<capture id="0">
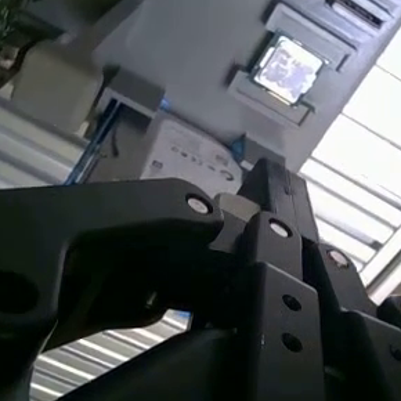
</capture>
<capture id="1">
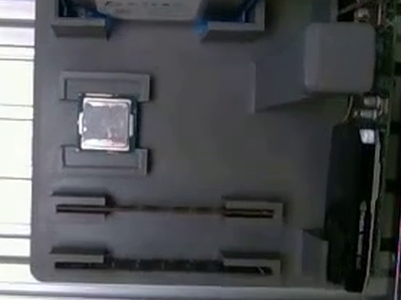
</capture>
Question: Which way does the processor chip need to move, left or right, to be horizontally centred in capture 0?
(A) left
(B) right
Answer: A

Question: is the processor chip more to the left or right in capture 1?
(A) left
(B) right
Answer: A

